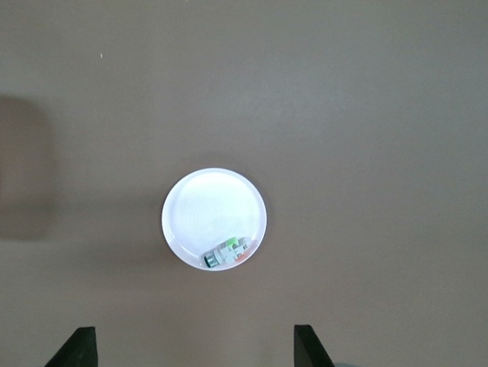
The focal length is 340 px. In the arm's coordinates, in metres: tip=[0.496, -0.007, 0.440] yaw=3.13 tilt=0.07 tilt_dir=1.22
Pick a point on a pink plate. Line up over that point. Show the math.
Pink plate: pixel (207, 204)
Going straight down, the gripper lands at: (214, 199)
Offset right in the image ~ -0.013 m
Offset up in the image ~ -0.009 m
Image right, in the arm's axes = (cos(yaw), sin(yaw)) = (cos(3.13), sin(3.13)) = (-1.000, 0.012)
Image up, in the arm's axes = (-sin(yaw), cos(yaw)) = (-0.012, -1.000)
Move = offset right * image right + offset up * image up = -0.013 * (-1.000, 0.012) + (-0.009) * (-0.012, -1.000) = (0.013, 0.009) m
Goal = tip + move = (0.496, -0.007) + (0.013, 0.009) = (0.509, 0.002) m
Length of the move = sqrt(0.013**2 + 0.009**2) = 0.016 m
Lined up before the move (within 0.02 m)? 0.016 < 0.02, so yes
